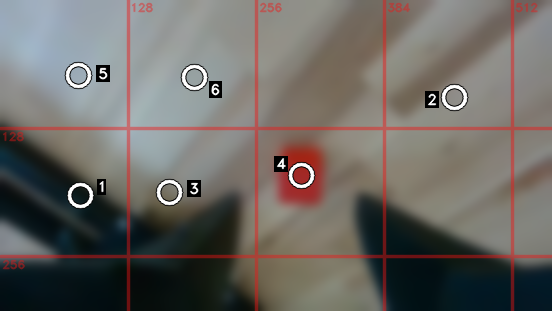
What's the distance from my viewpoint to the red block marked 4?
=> Approx. 180 millimeters.
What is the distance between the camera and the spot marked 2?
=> Approx. 170 millimeters.
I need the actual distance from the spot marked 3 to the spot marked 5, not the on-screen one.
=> Approx. 106 millimeters.
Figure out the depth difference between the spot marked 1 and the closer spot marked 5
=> Approx. 36 millimeters.
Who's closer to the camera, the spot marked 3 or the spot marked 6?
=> The spot marked 6.
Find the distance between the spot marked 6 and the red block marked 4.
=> Approx. 96 millimeters.
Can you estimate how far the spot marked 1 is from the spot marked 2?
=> Approx. 287 millimeters.
